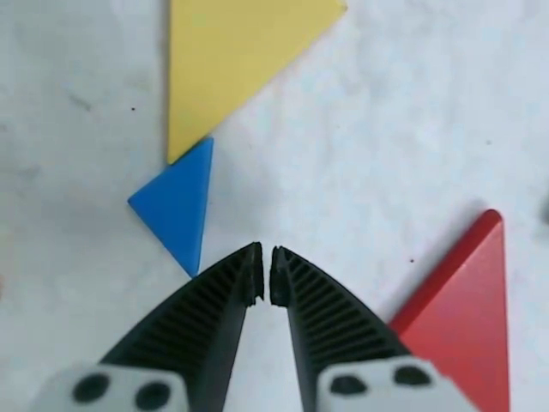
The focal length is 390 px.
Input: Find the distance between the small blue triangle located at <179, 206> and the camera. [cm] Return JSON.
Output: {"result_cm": 12.0}
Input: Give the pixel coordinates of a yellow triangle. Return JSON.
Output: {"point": [232, 60]}
